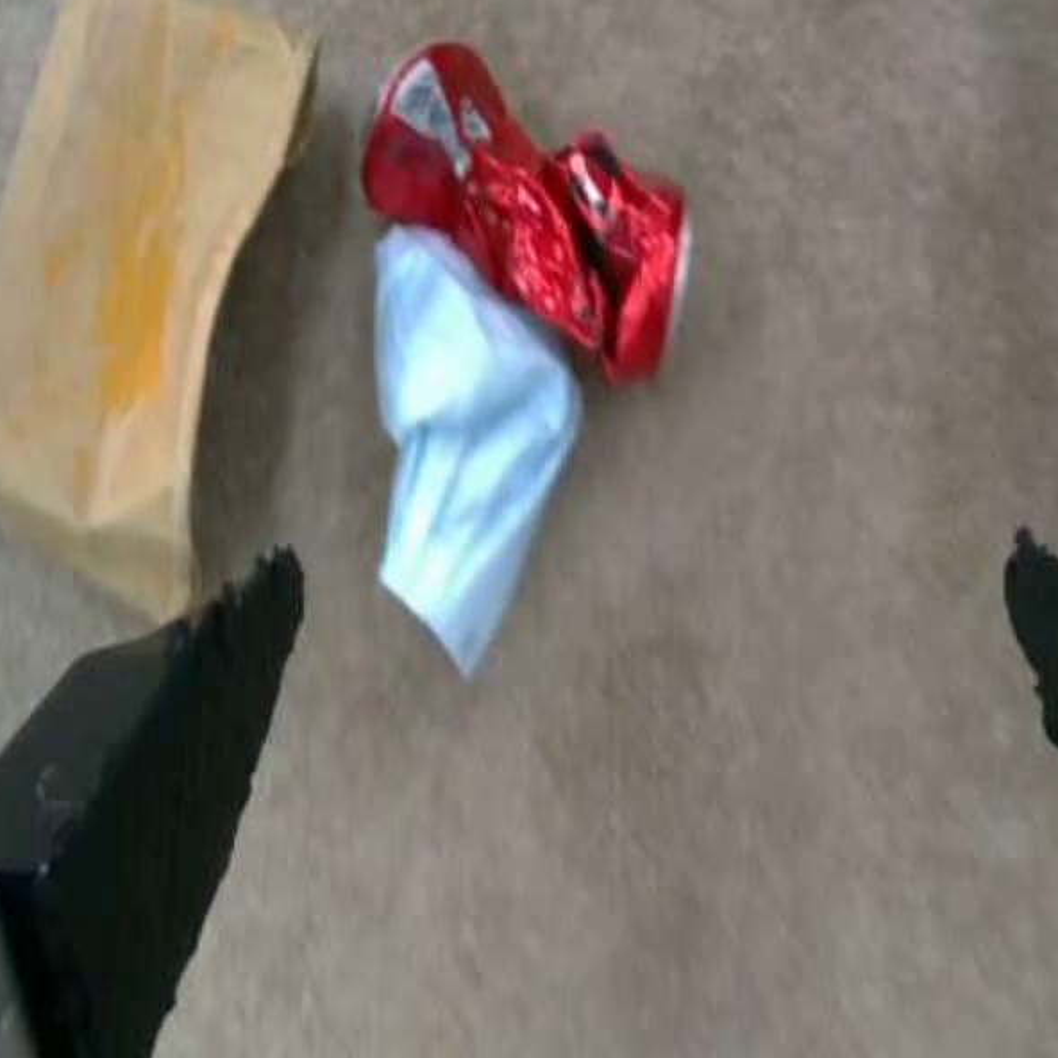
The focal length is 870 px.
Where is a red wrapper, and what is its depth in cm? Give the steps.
Position in the image: (579, 235)
Opposite edges: (381, 93), (677, 307)
Size in the image = sqrt((677 - 381)^2 + (307 - 93)^2) = 365 px
Actual size ≈ 11.8 cm
Distance = focal length * actual size / size in the image = 870 * 11.8 / 365 = 28.1 cm
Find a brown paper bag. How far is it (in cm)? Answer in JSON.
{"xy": [167, 109], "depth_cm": 29.1}
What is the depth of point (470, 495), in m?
0.30
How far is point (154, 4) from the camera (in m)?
0.29
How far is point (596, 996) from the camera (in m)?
0.31
